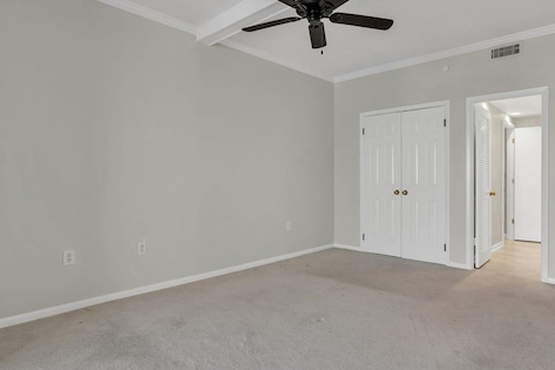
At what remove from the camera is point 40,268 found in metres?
2.99

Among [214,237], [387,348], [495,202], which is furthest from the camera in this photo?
[495,202]

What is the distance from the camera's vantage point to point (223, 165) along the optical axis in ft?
13.5

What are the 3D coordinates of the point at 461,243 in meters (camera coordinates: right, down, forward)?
(2.34, 0.74, 4.04)

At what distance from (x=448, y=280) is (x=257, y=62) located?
139 inches

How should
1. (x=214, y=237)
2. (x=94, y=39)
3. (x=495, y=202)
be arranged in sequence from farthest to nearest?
1. (x=495, y=202)
2. (x=214, y=237)
3. (x=94, y=39)

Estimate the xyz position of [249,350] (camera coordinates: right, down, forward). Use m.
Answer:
(-0.18, 1.11, 2.31)

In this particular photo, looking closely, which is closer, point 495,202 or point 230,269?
point 230,269

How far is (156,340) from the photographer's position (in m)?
2.52

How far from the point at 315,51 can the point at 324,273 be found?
282cm

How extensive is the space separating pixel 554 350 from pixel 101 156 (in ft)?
12.7

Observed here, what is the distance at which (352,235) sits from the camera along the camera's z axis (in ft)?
17.5

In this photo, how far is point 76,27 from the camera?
123 inches

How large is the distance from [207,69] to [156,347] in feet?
9.43

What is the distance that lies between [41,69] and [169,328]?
7.64ft

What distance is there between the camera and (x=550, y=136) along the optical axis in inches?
130

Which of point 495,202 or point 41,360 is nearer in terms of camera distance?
point 41,360

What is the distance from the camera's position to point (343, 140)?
17.8 ft

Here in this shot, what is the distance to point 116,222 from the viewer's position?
337 centimetres

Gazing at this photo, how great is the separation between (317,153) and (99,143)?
3.02 meters

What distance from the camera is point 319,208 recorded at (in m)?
5.32

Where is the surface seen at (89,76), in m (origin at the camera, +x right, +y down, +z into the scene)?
(-1.65, -0.97, 3.20)
